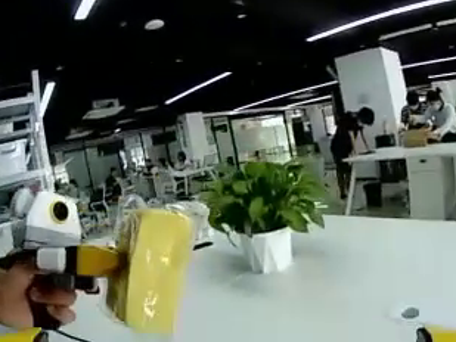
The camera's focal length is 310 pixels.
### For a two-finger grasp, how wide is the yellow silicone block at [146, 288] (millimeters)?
41 mm

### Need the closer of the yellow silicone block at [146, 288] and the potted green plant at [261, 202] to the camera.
Looks like the yellow silicone block.

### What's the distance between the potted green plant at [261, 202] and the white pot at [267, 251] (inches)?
About 6.4 in apart.

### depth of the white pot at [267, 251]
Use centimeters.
It's 85.7 cm away.

